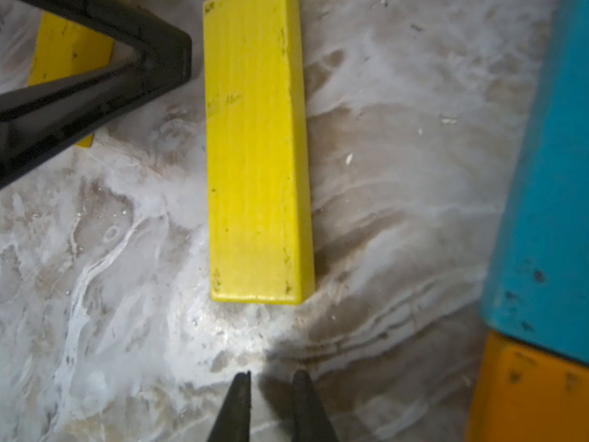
I'd like to know which is nearer the camera: pixel 276,51 or pixel 45,325. Return JSON.
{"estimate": "pixel 276,51"}

Pixel 475,233 or pixel 147,129: which one is nearer the camera? Return JSON.
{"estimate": "pixel 475,233"}

If I'm looking through this camera, how far away is pixel 348,163, in cm? Return JSON.
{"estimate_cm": 9.7}

Camera-to-pixel 394,22 range, in cm? Return JSON.
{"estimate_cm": 9.4}

Find the distance between pixel 45,325 and pixel 475,233. [cm] Return JSON.
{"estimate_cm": 17.1}

How far away from the viewer does pixel 175,289 sit, in cm? Return JSON.
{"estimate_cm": 11.7}

